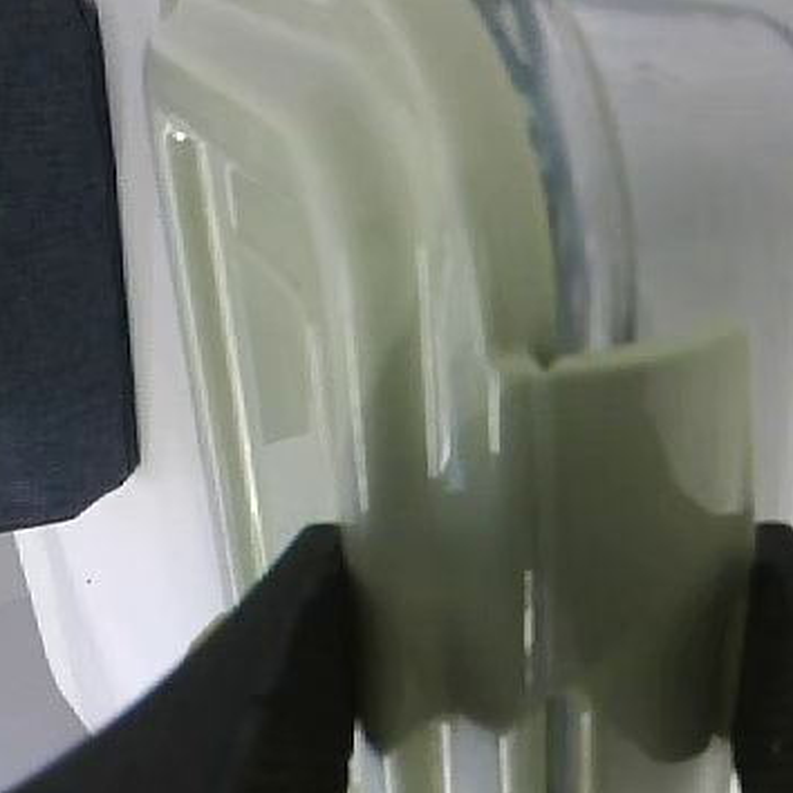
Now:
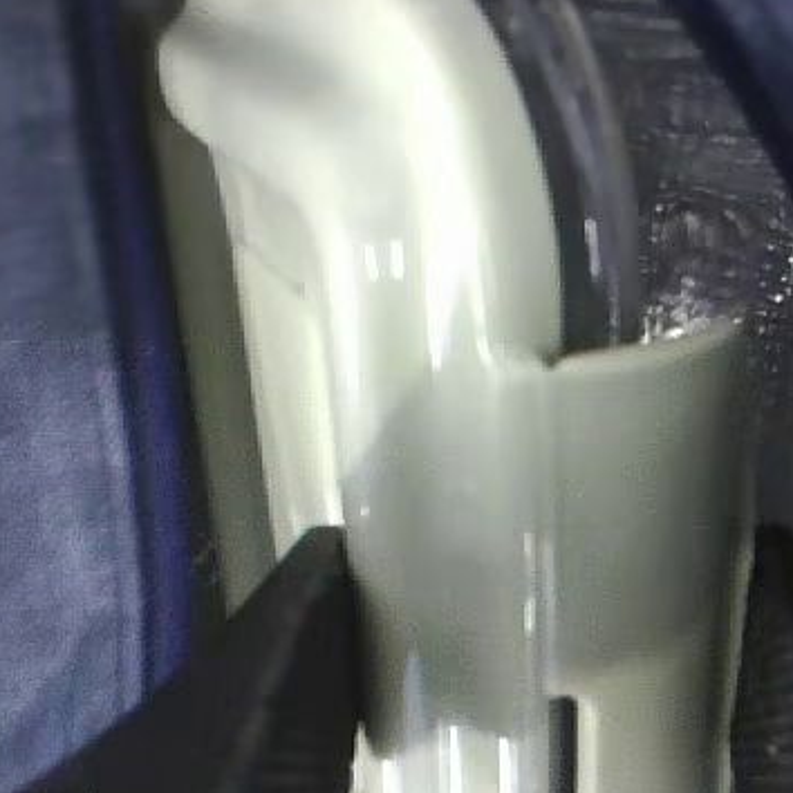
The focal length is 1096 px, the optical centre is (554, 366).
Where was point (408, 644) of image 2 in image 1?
moved
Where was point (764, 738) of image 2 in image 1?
on the gripper
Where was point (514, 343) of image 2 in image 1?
moved
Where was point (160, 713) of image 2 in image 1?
on the gripper
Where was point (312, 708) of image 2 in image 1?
on the gripper
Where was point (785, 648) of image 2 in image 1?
on the gripper
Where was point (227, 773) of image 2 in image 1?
on the gripper
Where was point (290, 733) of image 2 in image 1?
on the gripper
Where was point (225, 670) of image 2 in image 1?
on the gripper
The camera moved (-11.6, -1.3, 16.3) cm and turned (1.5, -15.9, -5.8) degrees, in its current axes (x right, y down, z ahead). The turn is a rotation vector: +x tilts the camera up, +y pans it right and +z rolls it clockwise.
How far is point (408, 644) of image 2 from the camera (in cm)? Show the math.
In image 1: it moved, so can't triangulate
Estimated depth ≈ 10.0 cm
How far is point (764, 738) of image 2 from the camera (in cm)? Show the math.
In image 1: it moves with the camera, so can't triangulate
Estimated depth ≈ 10.2 cm
